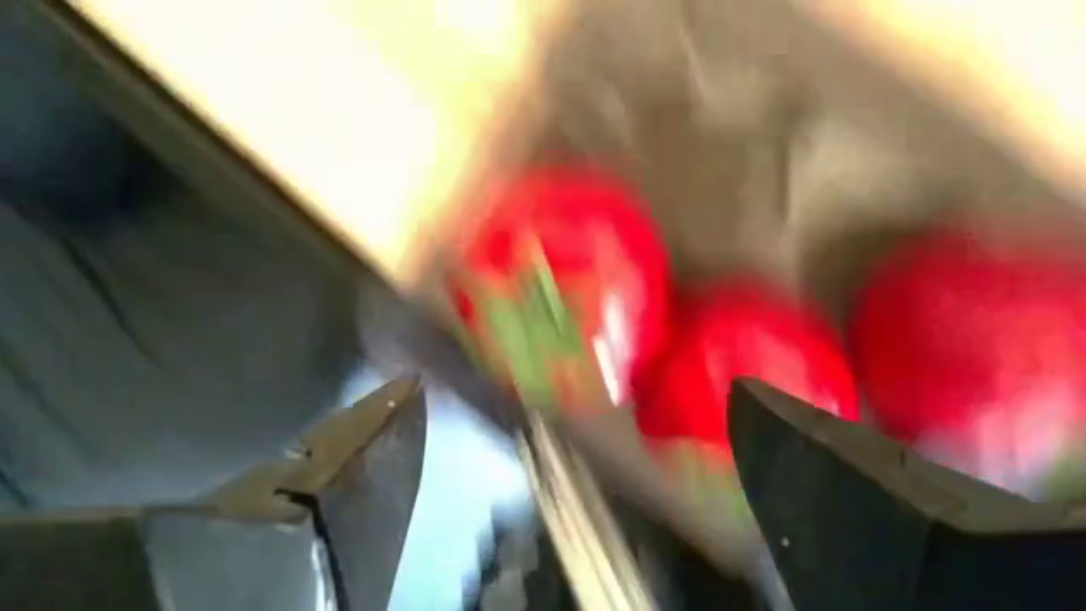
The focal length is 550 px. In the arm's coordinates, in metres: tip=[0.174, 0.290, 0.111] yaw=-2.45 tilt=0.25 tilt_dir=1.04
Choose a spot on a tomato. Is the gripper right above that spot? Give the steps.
Tomato: at (560, 280)
Going straight down, the gripper lands at: (626, 277)
Gap right in the picture ~ -0.020 m
Gap up in the picture ~ 0.000 m
Picture right, in the arm's axes = (cos(yaw), sin(yaw)) = (cos(-2.45), sin(-2.45)) = (-0.770, -0.638)
Picture up, in the arm's axes = (-sin(yaw), cos(yaw)) = (0.638, -0.770)
Move = gap right * picture right + gap up * picture up = -0.020 * (-0.770, -0.638) + 0.000 * (0.638, -0.770) = (0.015, 0.013) m
Goal = tip + move = (0.174, 0.290) + (0.015, 0.013) = (0.189, 0.303) m
Distance to move = sqrt(0.015**2 + 0.013**2) = 0.01985 m
Lined up (within 0.02 m)? 0.01985 < 0.02, so yes
